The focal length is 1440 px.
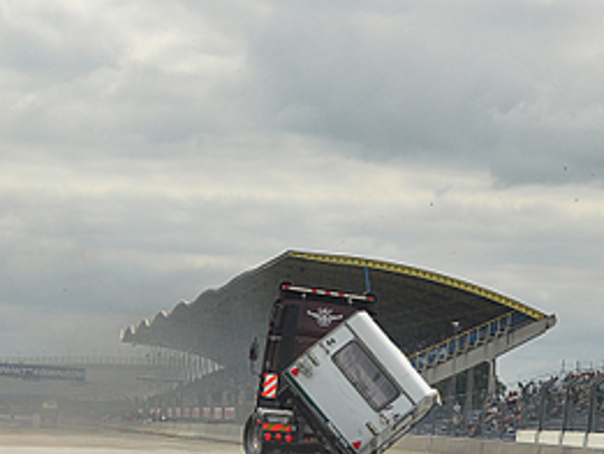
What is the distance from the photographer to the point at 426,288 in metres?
74.4

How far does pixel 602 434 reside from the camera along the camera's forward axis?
31.5m

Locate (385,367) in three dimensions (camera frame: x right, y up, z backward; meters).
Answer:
(1.61, -2.70, -27.65)

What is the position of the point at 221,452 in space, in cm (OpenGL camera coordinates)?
(-238, -663, -4193)

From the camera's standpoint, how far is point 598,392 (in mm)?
31913

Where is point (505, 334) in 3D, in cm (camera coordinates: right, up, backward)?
(1109, -587, -7809)

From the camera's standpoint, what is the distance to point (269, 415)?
1231 inches

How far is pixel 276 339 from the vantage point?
31.5 metres

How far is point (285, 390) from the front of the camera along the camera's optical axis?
31052 mm

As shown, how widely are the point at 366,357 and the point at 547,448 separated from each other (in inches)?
197

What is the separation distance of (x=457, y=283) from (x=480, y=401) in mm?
33854

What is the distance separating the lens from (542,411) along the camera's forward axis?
1387 inches

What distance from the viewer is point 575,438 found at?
1295 inches
